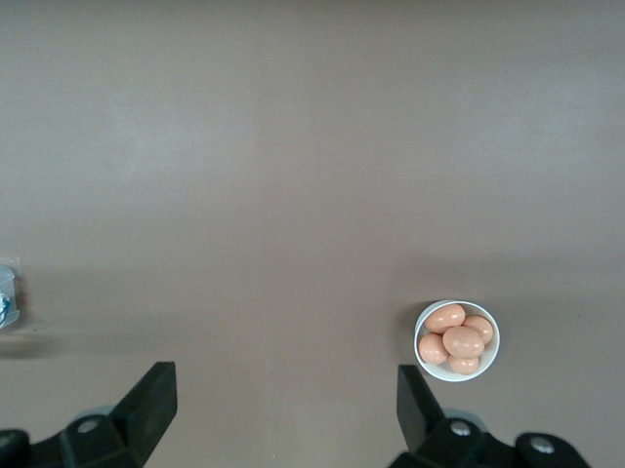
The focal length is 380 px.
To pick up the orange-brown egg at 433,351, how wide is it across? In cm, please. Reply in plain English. To grasp the orange-brown egg at 433,351, the gripper must open about 3.4 centimetres.
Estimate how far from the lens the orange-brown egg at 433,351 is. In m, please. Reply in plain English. The orange-brown egg at 433,351 is at a depth of 0.527 metres.
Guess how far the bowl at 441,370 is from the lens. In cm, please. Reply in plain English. The range from the camera to the bowl at 441,370 is 54.1 centimetres.
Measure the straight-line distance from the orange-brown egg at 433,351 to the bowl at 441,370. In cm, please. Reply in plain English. As the crow flies, the orange-brown egg at 433,351 to the bowl at 441,370 is 3.9 centimetres.
